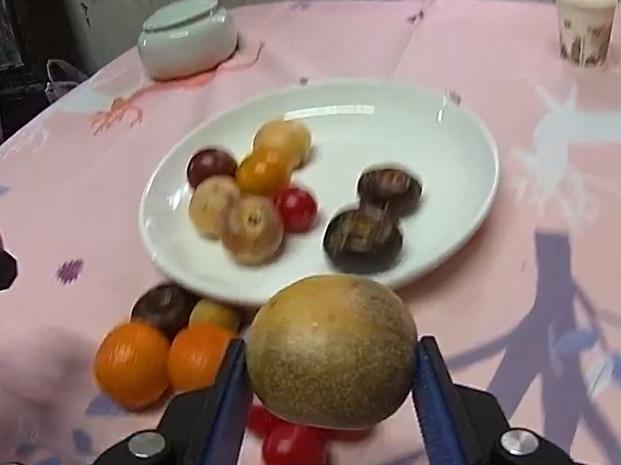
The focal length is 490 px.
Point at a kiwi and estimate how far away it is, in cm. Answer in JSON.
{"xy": [331, 348], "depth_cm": 9.8}
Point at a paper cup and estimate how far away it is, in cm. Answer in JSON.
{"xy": [586, 9], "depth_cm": 41.3}
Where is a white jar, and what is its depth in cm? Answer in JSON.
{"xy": [185, 38], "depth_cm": 57.1}
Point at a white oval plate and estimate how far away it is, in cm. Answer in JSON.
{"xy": [362, 123], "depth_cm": 41.2}
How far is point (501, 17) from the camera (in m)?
0.591
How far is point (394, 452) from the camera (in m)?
0.208
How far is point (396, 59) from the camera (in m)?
0.530
